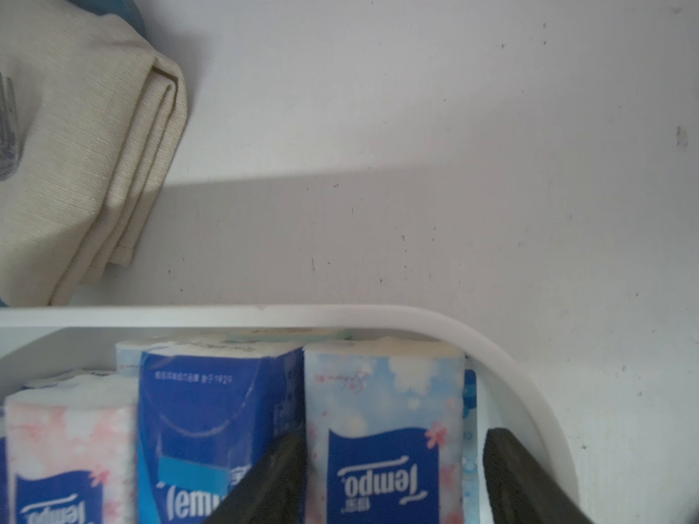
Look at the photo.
> Up or down in my own frame, to aim at the pale blue-pink Tempo packet located at column 384, row 400?
up
> distance camera the pale blue-pink Tempo packet located at column 384, row 400
around 0.071 m
